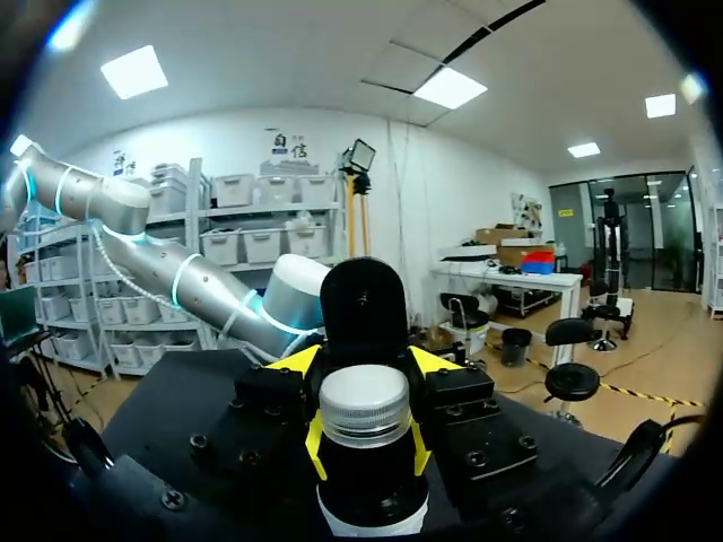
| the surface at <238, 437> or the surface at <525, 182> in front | The surface at <238, 437>. |
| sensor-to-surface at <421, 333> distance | 2.45 metres. |
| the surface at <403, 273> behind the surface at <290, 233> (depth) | 0.89 metres. |
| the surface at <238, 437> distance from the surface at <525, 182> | 4.68 metres. |
